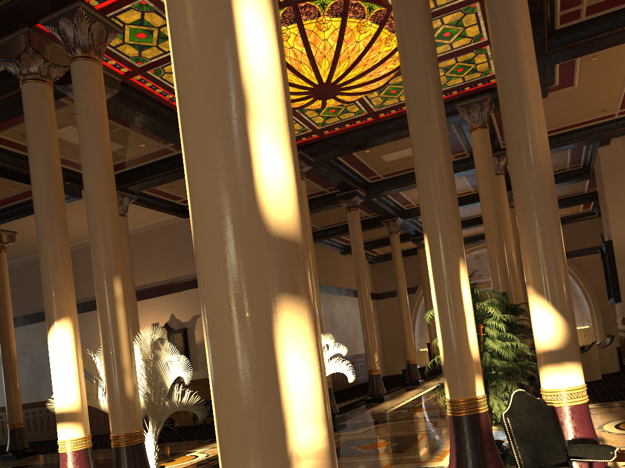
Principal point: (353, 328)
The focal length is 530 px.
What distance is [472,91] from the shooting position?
10314 millimetres

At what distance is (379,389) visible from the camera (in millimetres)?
14427

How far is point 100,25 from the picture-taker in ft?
20.7

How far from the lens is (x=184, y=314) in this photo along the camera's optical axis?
15.9 m

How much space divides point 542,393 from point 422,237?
59.7 feet

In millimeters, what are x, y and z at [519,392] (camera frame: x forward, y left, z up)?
(3206, -1001, -386)

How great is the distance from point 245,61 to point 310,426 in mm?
1064

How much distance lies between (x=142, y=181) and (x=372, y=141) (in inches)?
204

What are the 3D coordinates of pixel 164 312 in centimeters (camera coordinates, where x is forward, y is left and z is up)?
(1617, 579, 49)

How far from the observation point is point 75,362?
6.46 m

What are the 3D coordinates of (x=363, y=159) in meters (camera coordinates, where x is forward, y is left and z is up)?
(13.28, -0.17, 4.22)

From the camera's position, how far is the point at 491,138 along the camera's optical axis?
12.8 meters

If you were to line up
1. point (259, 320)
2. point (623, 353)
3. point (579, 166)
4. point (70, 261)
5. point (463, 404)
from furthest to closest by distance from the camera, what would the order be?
point (579, 166)
point (623, 353)
point (70, 261)
point (463, 404)
point (259, 320)

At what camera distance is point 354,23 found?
7.25 m

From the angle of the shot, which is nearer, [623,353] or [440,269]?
[440,269]

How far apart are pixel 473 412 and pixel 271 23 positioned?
369 cm

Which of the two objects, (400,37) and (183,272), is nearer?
(400,37)

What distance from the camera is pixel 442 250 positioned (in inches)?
185

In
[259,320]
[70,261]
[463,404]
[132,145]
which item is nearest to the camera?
[259,320]

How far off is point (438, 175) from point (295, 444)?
3.78 m

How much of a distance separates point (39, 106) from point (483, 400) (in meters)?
6.35

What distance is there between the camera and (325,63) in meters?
7.70

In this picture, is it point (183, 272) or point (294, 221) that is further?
point (183, 272)
